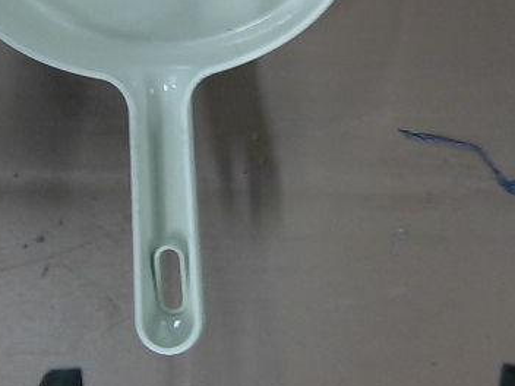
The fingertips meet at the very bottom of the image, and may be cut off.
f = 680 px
I need the approach-axis distance from the fingertips to the dustpan handle. Answer in millimetres. Return JSON.
Answer:
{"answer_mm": 160}
Am I to the right of the dustpan handle, meaning I should slide left? Return JSON.
Answer:
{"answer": true}
